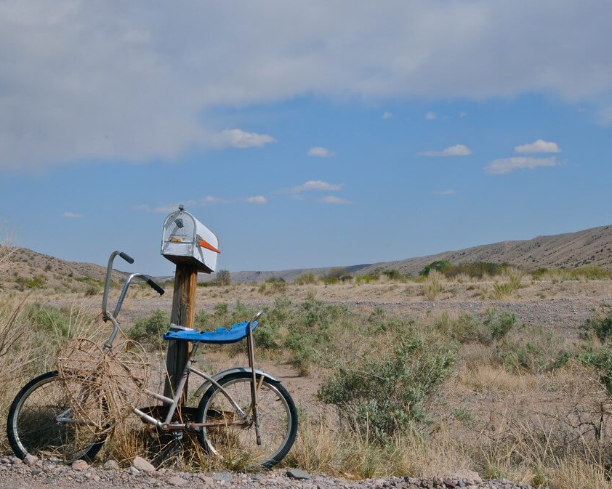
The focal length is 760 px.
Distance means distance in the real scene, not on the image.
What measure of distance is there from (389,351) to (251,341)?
4.27 meters

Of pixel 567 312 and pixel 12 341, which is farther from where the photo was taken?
pixel 567 312

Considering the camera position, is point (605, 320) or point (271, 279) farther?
point (271, 279)

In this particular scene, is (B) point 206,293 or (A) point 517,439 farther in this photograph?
(B) point 206,293

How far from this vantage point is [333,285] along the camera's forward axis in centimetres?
4221

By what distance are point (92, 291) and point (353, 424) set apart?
36525 mm

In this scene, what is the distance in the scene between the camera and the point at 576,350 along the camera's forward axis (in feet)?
47.5

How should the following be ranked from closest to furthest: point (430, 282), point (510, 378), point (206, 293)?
point (510, 378), point (430, 282), point (206, 293)

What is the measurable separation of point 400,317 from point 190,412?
16561 mm

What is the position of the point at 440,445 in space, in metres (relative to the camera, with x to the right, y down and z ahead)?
(1.39, 2.08, 7.96)

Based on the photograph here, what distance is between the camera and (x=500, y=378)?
1314 centimetres

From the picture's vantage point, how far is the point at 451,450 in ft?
23.4

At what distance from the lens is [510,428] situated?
28.5ft

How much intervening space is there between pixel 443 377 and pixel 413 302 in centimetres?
2090

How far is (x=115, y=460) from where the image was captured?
6.45 m

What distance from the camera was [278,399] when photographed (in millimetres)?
6687

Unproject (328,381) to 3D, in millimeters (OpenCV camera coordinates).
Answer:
(269, 1654, 9279)

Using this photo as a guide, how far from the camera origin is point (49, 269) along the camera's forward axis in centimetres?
7077

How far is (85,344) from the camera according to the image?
682cm

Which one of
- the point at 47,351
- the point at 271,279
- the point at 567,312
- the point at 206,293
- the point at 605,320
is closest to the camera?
the point at 47,351

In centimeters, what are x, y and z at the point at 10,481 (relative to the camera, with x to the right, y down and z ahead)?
(-233, 187, 610)

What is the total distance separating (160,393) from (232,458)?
163cm

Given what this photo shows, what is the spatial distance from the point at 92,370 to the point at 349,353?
6.32 meters
